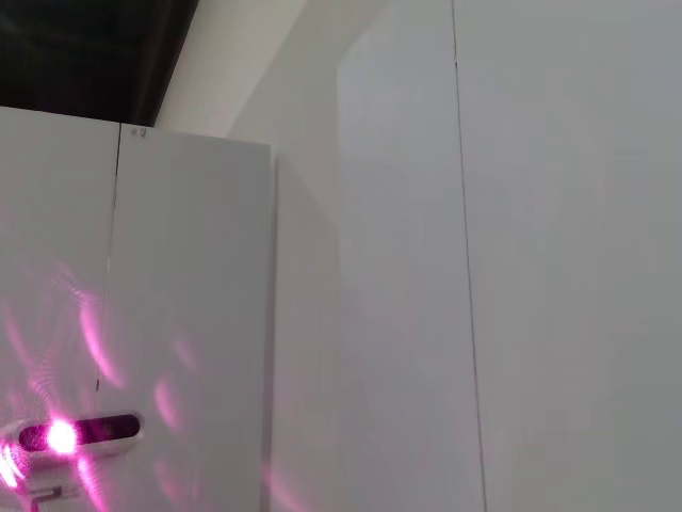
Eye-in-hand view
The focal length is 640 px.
Estimate the camera's range to point (413, 175). Use feet. Answer: 3.0 feet
How much distance separates the camera from point (260, 285)? Use feet. Answer: 4.7 feet
I need the actual distance from point (413, 175) to point (616, 24), not the on-screen one. Use feet. Answer: 1.2 feet
